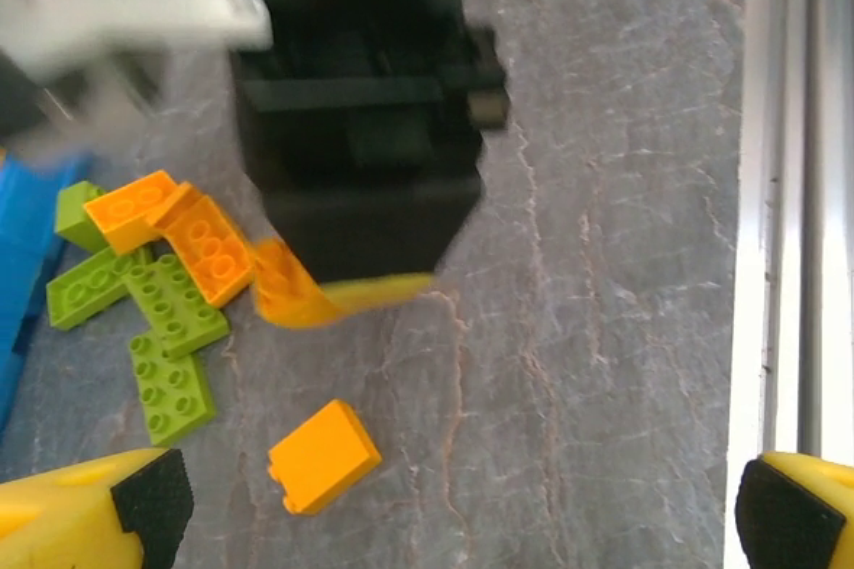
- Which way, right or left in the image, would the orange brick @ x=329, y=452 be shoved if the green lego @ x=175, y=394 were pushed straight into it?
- right
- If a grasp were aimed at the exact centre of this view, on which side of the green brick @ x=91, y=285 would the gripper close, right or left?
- right
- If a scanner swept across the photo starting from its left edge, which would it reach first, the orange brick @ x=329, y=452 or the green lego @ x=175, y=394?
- the green lego
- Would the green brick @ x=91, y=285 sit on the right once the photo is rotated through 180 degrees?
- yes
